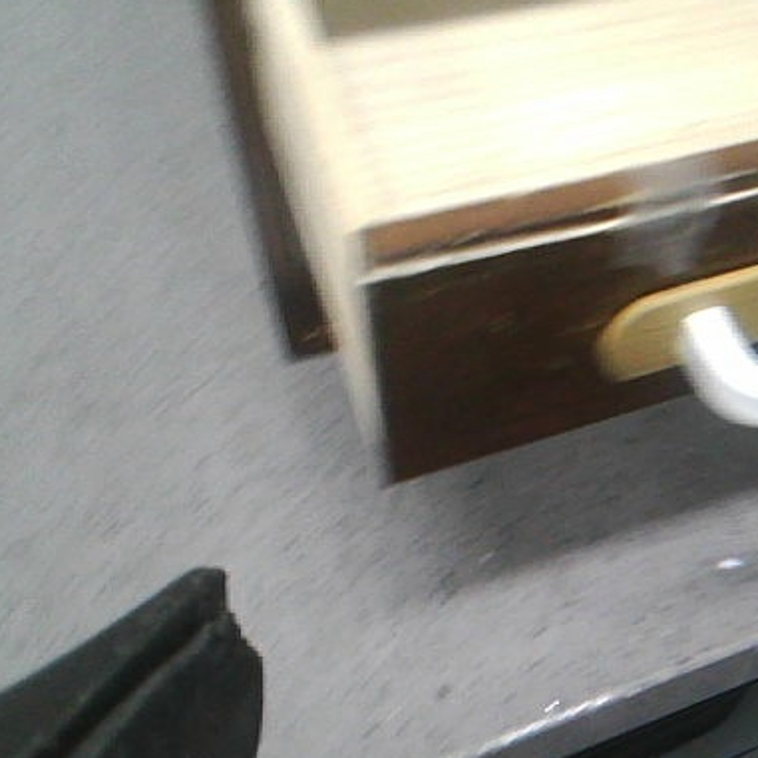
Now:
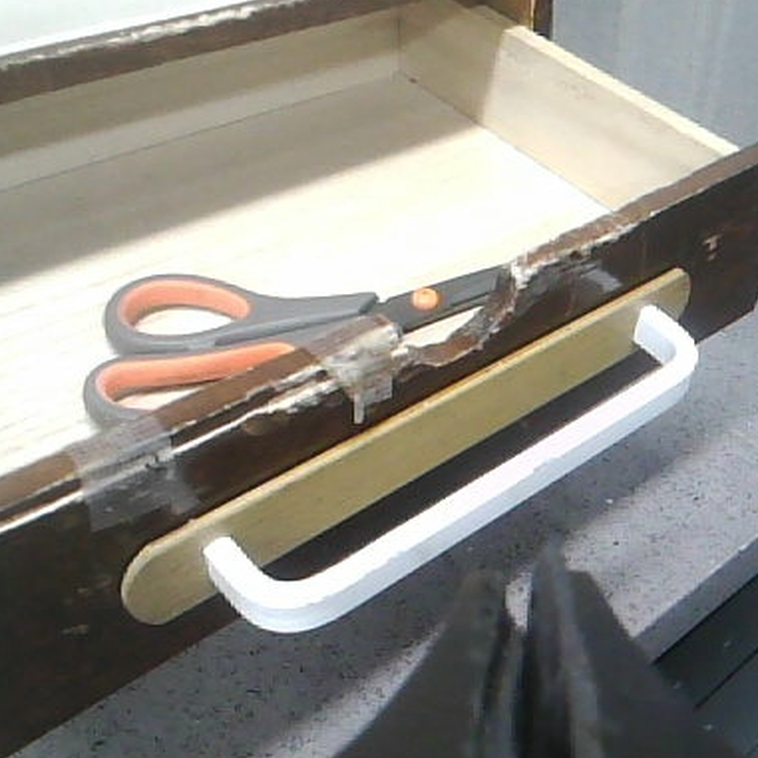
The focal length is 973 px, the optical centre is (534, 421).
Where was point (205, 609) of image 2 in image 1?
[653, 381]
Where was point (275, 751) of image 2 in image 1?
[634, 538]
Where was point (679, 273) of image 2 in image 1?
out of view
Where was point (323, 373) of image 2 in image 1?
out of view
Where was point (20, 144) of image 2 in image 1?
out of view
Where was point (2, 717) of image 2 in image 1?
[470, 427]
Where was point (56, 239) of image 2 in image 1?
out of view
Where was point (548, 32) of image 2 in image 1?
out of view
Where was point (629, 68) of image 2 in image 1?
out of view
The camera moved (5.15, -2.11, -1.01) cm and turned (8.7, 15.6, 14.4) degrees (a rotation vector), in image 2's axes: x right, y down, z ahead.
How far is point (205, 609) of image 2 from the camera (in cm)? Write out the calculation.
In image 1: (653, 381)
Lens distortion: small
Corrected for the turn = (653, 381) rotated by (-8.7, -15.6, -14.4) degrees = (394, 534)
Disparity in x = 394 - 205 = 189 px
Pixels from centre = 394 - 534 = -140 px
Depth = (focal length · move right - pixels from centre · move ahead) / disparity = (973 · 5.15 - (-140) · (-1.01)) / 189 = (5010.95 - 141.4) / 189 = 4869.55 / 189 = 25.8 cm
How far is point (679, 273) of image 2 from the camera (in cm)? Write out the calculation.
In image 1: out of view, so can't triangulate
Estimated depth ≈ 32.1 cm
